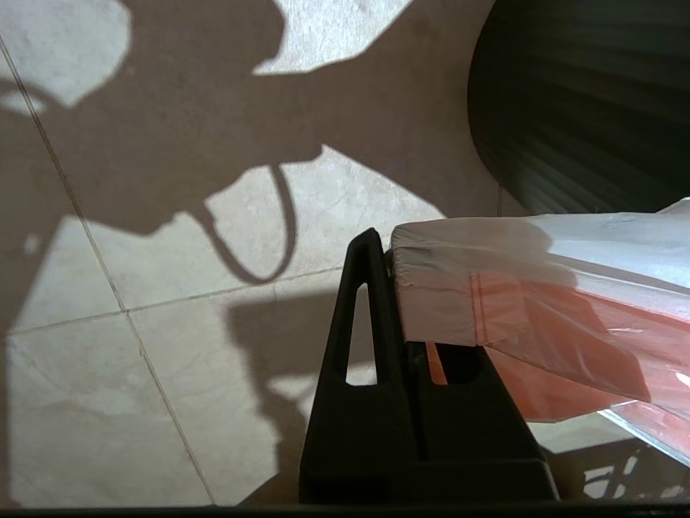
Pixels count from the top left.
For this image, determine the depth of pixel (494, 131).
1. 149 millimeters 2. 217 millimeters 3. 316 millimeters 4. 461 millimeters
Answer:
3.
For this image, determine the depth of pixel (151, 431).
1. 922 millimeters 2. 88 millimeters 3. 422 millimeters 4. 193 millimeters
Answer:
3.
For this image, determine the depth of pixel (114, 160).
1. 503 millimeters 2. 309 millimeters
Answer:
2.
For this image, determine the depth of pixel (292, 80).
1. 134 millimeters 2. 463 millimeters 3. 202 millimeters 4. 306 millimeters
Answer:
4.
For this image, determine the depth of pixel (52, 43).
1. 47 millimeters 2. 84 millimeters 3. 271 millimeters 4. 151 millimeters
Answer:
3.
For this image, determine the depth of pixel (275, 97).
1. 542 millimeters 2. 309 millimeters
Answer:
2.
